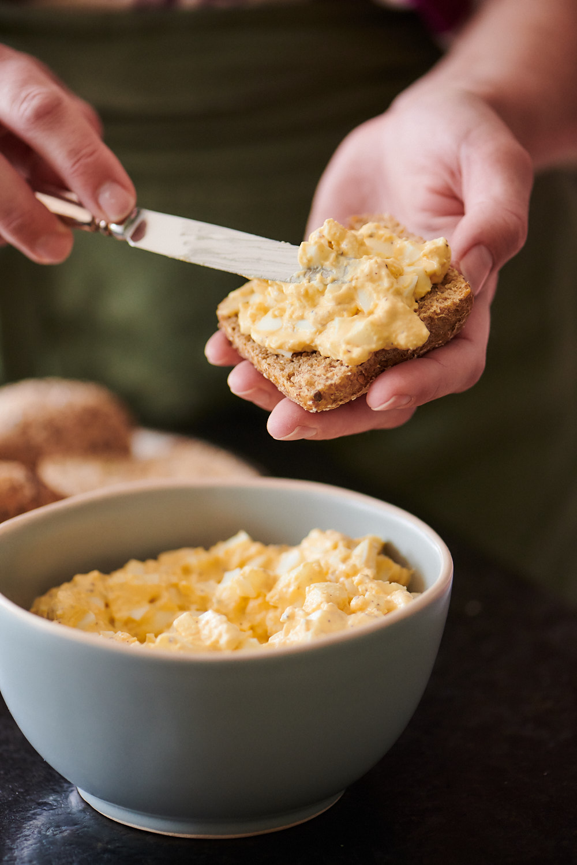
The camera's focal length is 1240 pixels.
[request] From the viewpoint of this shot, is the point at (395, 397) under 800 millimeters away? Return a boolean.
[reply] true
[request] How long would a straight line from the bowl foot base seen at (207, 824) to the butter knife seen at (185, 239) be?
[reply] approximately 232 millimeters
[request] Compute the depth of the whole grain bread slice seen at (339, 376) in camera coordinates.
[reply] approximately 465 millimeters
